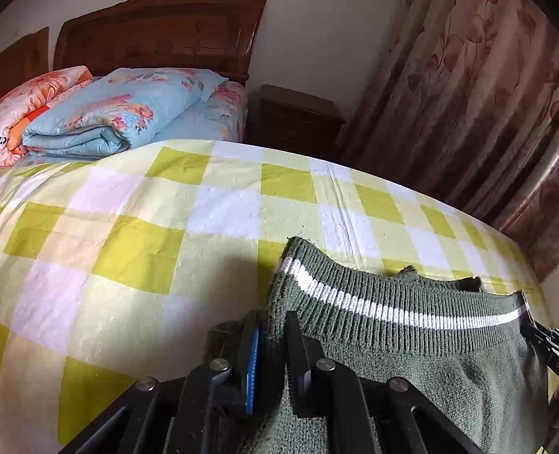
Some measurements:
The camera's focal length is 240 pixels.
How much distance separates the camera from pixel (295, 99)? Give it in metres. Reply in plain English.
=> Approximately 1.239m.
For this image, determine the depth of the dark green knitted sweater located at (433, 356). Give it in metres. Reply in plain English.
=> It's 0.120m away.
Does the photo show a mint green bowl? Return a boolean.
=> False
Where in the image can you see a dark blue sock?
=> I don't see a dark blue sock.
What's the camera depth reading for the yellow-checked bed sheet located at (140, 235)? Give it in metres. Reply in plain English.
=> Close to 0.153m.
